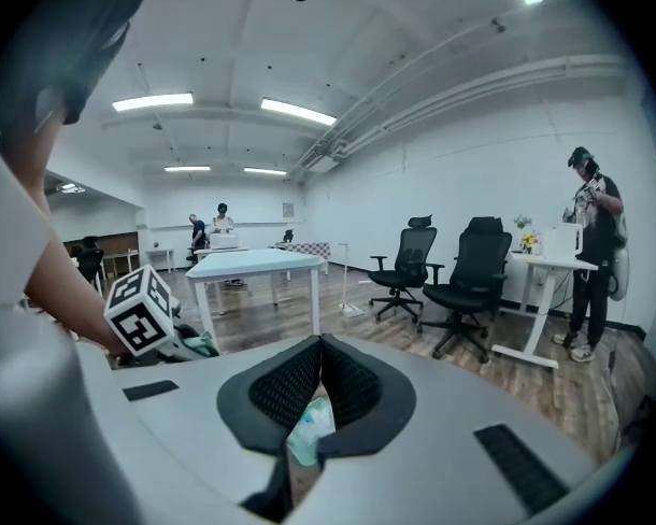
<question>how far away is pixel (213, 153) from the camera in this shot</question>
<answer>Approximately 3.29 meters</answer>
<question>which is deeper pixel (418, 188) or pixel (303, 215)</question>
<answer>Pixel (303, 215)</answer>
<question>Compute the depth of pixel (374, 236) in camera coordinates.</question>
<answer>Approximately 3.42 meters</answer>
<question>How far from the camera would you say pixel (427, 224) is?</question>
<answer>Approximately 1.75 meters</answer>
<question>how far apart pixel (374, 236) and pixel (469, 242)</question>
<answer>Approximately 2.19 meters</answer>
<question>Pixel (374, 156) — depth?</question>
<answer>Approximately 3.06 meters</answer>
